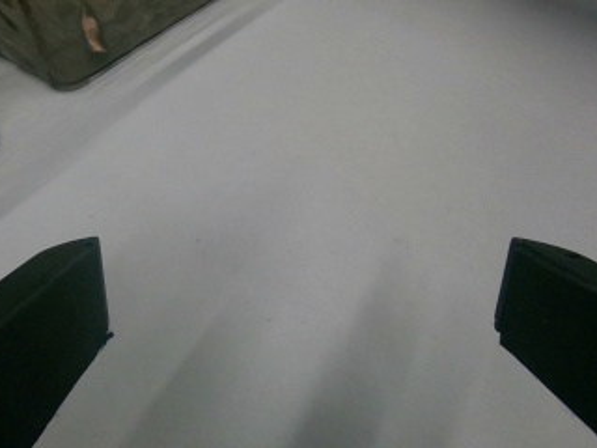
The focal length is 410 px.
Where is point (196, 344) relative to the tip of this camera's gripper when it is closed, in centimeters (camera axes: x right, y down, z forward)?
(-3.2, 3.1, 1.3)

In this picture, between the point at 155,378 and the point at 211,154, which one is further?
the point at 211,154

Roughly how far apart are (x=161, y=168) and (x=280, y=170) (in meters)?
0.051

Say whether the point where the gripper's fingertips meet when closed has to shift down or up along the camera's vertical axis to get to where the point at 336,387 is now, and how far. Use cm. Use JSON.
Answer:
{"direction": "down", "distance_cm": 4.3}

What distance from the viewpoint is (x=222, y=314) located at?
134 mm

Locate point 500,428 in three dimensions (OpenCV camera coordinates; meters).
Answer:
(0.061, 0.062, 0.128)

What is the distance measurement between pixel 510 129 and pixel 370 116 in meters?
0.074

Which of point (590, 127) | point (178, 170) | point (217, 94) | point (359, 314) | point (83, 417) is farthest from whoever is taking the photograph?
point (590, 127)

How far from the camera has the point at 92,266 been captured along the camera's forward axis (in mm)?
79

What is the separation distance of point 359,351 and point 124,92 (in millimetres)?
159

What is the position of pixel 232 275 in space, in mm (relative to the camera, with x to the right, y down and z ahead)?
(-24, 18, 143)

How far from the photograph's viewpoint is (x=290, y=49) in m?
0.232

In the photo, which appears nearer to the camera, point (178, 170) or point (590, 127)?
point (178, 170)

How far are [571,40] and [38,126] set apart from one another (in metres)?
0.329

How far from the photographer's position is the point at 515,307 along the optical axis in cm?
8.6

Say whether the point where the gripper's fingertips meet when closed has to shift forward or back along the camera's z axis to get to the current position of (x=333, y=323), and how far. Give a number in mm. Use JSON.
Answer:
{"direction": "forward", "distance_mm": 25}

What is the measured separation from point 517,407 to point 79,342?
0.427 ft

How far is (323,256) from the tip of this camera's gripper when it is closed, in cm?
4.2

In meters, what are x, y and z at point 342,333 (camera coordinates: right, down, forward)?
(0.014, 0.037, 0.137)

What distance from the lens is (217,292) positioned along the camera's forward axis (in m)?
0.138

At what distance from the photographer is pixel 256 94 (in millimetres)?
204

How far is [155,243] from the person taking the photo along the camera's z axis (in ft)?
0.476

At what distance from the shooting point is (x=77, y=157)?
16.2 cm

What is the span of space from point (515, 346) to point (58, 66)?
0.200 meters

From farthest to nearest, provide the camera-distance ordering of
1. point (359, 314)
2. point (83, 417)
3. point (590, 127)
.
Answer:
point (590, 127), point (359, 314), point (83, 417)

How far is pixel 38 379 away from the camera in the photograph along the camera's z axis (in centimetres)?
6.2

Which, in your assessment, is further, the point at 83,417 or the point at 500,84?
the point at 500,84
